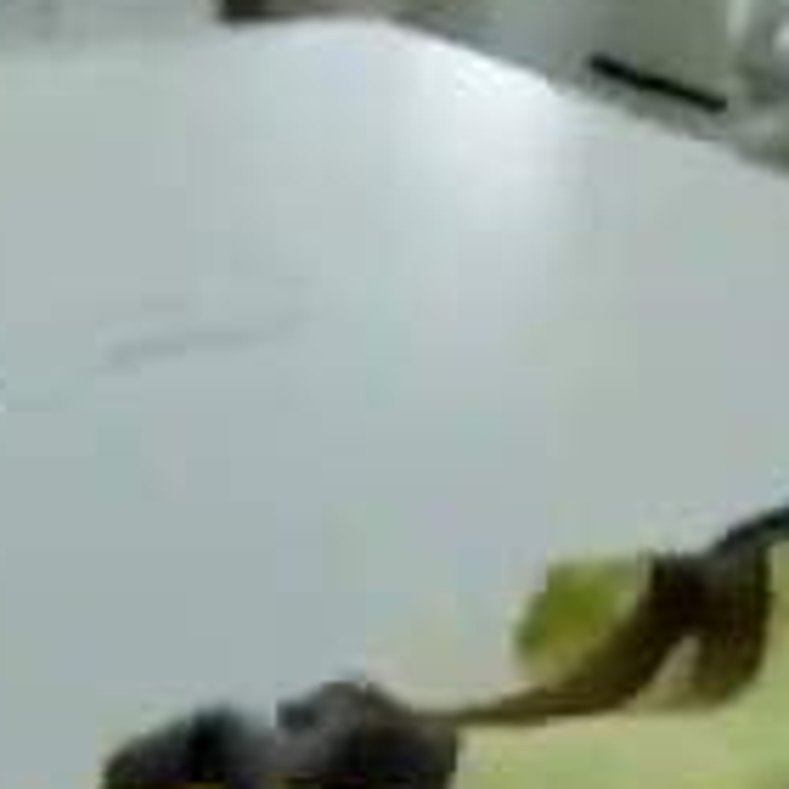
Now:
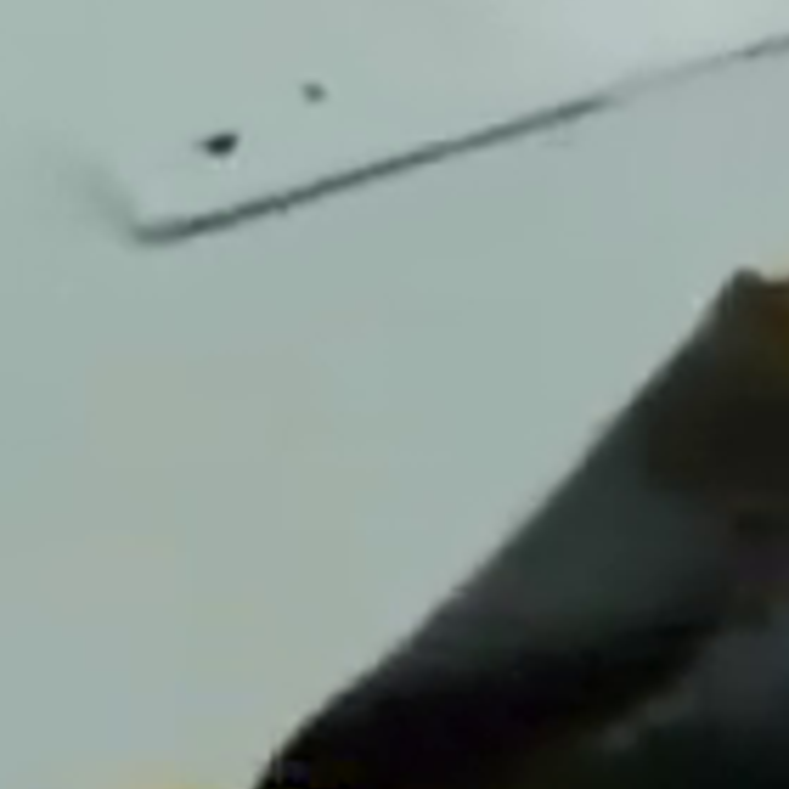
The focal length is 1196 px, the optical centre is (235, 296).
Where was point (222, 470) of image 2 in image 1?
out of view
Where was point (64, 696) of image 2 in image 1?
out of view
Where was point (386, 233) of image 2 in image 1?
out of view
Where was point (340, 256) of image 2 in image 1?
out of view
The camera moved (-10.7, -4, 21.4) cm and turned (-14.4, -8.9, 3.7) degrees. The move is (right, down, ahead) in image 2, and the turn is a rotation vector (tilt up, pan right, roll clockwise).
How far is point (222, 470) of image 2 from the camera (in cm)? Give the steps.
Match in image 1: out of view, so can't triangulate
Depth ≈ 21.8 cm
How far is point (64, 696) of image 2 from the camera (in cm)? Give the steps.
Match in image 1: out of view, so can't triangulate
Depth ≈ 18.2 cm
